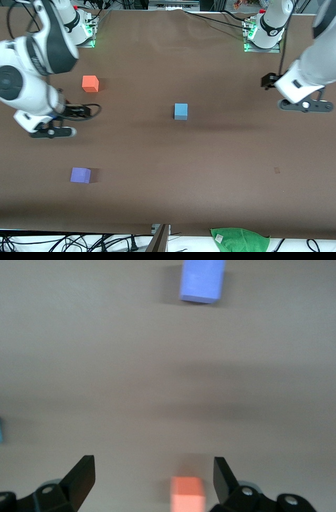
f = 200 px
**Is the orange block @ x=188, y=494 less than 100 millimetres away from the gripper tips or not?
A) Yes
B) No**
B

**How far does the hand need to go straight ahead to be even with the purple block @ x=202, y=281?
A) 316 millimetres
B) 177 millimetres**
B

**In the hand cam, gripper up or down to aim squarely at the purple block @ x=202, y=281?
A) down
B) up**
B

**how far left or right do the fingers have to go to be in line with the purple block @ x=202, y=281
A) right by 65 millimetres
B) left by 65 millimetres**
A

